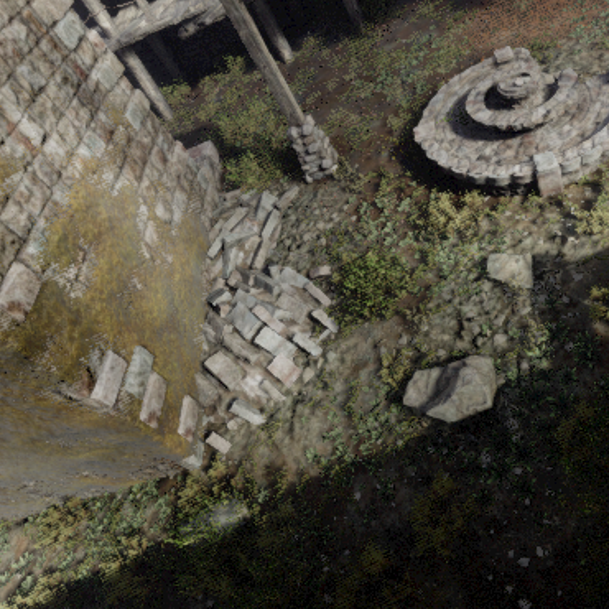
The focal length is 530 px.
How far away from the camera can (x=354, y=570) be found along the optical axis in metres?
6.61

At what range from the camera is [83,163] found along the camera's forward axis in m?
8.28

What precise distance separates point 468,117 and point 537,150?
1.92m

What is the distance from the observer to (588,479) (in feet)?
19.5

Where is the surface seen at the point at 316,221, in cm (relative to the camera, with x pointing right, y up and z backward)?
(30, 176, -1088)

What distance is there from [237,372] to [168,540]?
8.41ft

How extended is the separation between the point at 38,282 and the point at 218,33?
13.7m

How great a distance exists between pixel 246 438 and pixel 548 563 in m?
4.74

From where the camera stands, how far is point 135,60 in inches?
624

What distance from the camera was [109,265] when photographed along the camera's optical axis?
8.22 metres

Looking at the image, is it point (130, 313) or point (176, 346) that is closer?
point (130, 313)

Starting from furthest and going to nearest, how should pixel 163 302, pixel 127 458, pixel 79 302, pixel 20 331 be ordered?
1. pixel 163 302
2. pixel 127 458
3. pixel 79 302
4. pixel 20 331

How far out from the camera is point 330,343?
8.92 meters

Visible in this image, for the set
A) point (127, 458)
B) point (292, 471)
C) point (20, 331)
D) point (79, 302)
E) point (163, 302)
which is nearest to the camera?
point (20, 331)

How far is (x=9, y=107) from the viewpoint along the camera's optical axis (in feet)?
23.8

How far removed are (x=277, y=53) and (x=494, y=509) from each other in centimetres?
1477

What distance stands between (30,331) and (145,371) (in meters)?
1.91

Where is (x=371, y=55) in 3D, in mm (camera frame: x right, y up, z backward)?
(1862, 6910, -13802)

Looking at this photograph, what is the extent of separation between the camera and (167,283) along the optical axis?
9.45 metres

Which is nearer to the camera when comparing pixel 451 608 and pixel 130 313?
pixel 451 608

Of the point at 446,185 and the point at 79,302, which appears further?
the point at 446,185

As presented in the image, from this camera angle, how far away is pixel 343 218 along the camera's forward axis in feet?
34.7

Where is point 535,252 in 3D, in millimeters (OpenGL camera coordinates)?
(3699, 827, -7937)
